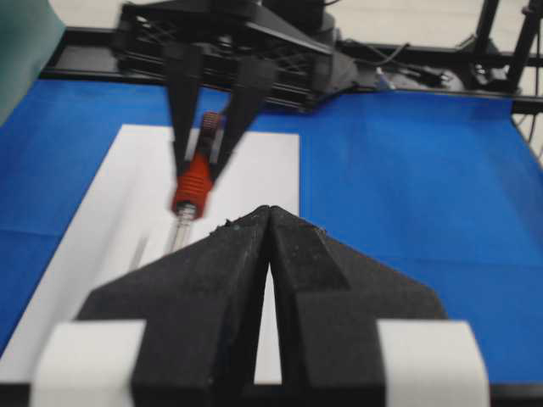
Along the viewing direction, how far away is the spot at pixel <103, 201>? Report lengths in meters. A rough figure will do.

Approximately 0.47 meters

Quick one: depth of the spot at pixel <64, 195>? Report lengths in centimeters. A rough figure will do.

Approximately 47 centimeters

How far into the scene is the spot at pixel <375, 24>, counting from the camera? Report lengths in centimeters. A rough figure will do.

Approximately 203 centimeters

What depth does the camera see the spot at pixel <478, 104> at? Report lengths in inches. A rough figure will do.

Approximately 25 inches

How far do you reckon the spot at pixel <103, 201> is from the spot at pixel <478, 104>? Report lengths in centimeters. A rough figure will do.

Approximately 45 centimeters

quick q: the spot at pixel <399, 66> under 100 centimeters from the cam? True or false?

True

